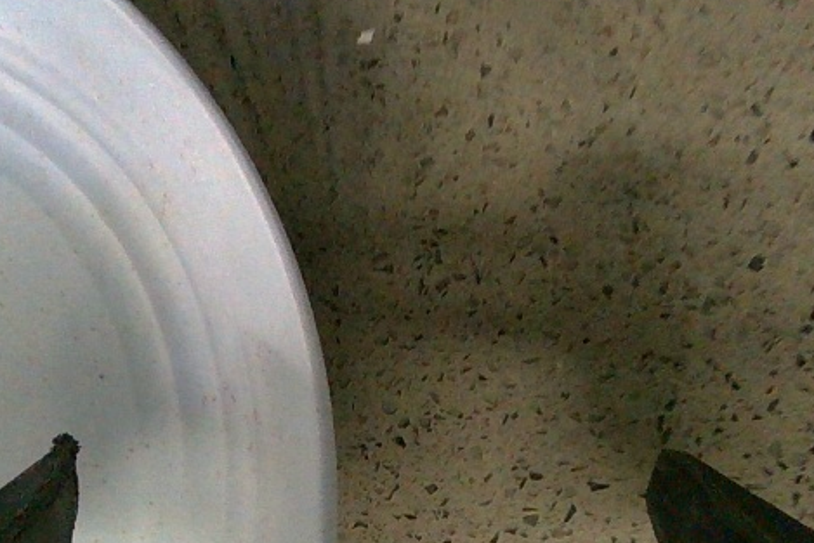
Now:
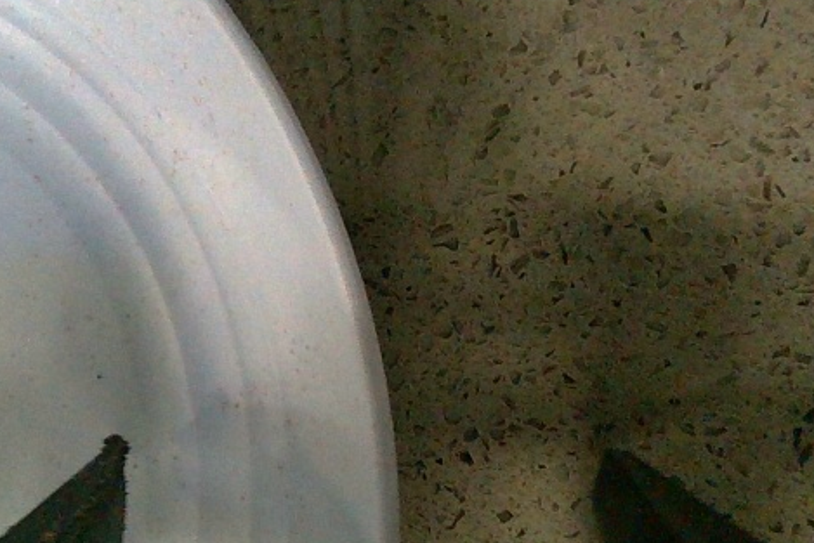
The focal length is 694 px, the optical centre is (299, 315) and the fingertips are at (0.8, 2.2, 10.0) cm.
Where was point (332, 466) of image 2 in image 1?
[287, 449]
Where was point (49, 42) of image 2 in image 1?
[62, 105]
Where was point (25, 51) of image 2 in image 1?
[41, 111]
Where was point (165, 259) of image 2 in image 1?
[155, 281]
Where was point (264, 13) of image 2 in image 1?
[237, 80]
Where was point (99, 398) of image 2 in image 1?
[101, 394]
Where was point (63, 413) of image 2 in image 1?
[71, 407]
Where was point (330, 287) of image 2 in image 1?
[285, 302]
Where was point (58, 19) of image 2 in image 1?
[70, 88]
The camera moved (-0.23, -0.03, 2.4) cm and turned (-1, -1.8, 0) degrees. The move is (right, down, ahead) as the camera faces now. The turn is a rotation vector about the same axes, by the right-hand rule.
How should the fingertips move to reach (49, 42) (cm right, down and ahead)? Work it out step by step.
Same point in image 1: (62, 105)
Lens distortion: small
With the camera's turn undone = (62, 105) rotated by (1, 1.8, 0) degrees = (85, 94)
Disparity in y = 94 - 42 = 52 px
Pixels from centre = 94 - 315 = -221 px
Depth = (focal length * move down - pixels from centre * move ahead) / disparity = (694 * (-0.03) - (-221) * 2.4) / 52 = (-20.82 - (-530.4)) / 52 = 509.58 / 52 = 9.8 cm
Right of the camera = (x - centre x) * depth / focal length = (49 - 299) * 9.8 / 694 = -3.5 cm
Down from the camera = (y - centre y) * depth / focal length = (42 - 315) * 9.8 / 694 = -3.9 cm
From the fingertips = (right, down, depth) - fingertips = (-3.5, -3.9, 9.8) - (0.8, 2.2, 10.0) = (-4.3, -6.1, -0.2) cm
Would the fingertips close on that exact spot? no
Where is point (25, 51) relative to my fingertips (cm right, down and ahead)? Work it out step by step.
Same point in image 1: (41, 111)
Lens distortion: small
With the camera's turn undone = (41, 111) rotated by (1, 1.8, 0) degrees = (64, 100)
Disparity in y = 100 - 51 = 49 px
Pixels from centre = 100 - 315 = -215 px
Depth = (focal length * move down - pixels from centre * move ahead) / disparity = (694 * (-0.03) - (-215) * 2.4) / 49 = (-20.82 - (-516)) / 49 = 495.18 / 49 = 10.1 cm
Right of the camera = (x - centre x) * depth / focal length = (25 - 299) * 10.1 / 694 = -4.0 cm
Down from the camera = (y - centre y) * depth / focal length = (51 - 315) * 10.1 / 694 = -3.8 cm
From the fingertips = (right, down, depth) - fingertips = (-4.0, -3.8, 10.1) - (0.8, 2.2, 10.0) = (-4.8, -6.0, 0.1) cm
Would the fingertips close on that exact spot? no
